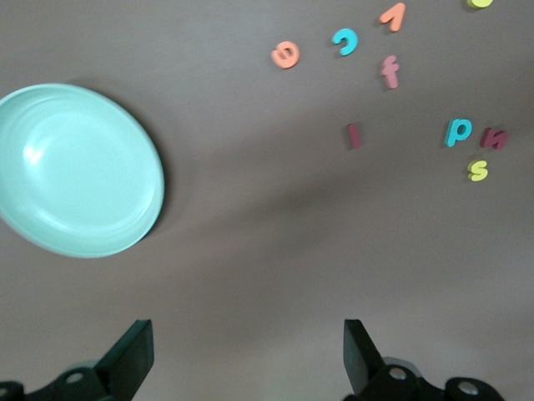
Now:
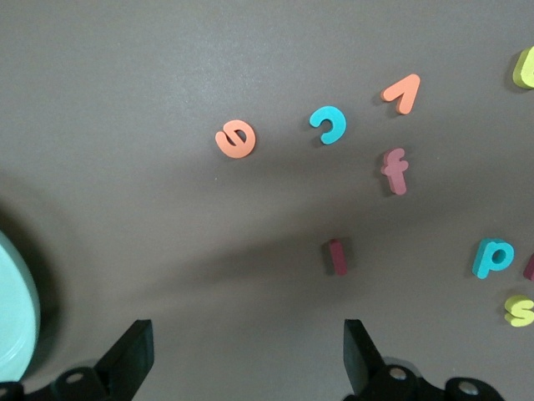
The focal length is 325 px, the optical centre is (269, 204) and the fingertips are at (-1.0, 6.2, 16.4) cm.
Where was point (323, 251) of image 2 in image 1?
[343, 132]
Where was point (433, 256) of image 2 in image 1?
[417, 133]
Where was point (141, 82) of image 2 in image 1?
[222, 19]
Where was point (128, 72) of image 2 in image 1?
[214, 12]
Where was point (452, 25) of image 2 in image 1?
out of view
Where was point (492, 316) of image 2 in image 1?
[459, 175]
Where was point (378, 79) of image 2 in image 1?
[377, 8]
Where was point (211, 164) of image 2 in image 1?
[268, 74]
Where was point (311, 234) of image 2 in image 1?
[335, 121]
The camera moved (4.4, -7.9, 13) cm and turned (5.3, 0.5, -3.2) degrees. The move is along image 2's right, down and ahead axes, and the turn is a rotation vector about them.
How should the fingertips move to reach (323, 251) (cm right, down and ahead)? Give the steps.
Match in image 1: (343, 132)
Lens distortion: small
Without the rotation = (343, 132) rotated by (-5.3, -0.5, 3.2) degrees = (342, 167)
Disparity in y = 167 - 251 = -84 px
Pixels from centre = 167 - 204 = -37 px
Depth = (focal length * move down - pixels from centre * move ahead) / disparity = (325 * (-7.9) - (-37) * 13) / (-84) = (-2567.5 - (-481)) / (-84) = -2086.5 / (-84) = 24.8 cm
Right of the camera = (x - centre x) * depth / focal length = (323 - 269) * 24.8 / 325 = 4.1 cm
Down from the camera = (y - centre y) * depth / focal length = (251 - 204) * 24.8 / 325 = 3.6 cm
From the fingertips = (right, down, depth) - fingertips = (4.1, 3.6, 24.8) - (-1.0, 6.2, 16.4) = (5.1, -2.6, 8.4) cm
Would closing now pinch that exact spot? no
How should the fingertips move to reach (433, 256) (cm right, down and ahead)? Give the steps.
Match in image 1: (417, 133)
Lens distortion: small
Without the rotation = (417, 133) rotated by (-5.3, -0.5, 3.2) degrees = (414, 172)
Disparity in y = 172 - 256 = -84 px
Pixels from centre = 172 - 204 = -32 px
Depth = (focal length * move down - pixels from centre * move ahead) / disparity = (325 * (-7.9) - (-32) * 13) / (-84) = (-2567.5 - (-416)) / (-84) = -2151.5 / (-84) = 25.6 cm
Right of the camera = (x - centre x) * depth / focal length = (433 - 269) * 25.6 / 325 = 12.9 cm
Down from the camera = (y - centre y) * depth / focal length = (256 - 204) * 25.6 / 325 = 4.1 cm
From the fingertips = (right, down, depth) - fingertips = (12.9, 4.1, 25.6) - (-1.0, 6.2, 16.4) = (13.9, -2.1, 9.2) cm
Would closing now pinch that exact spot? no
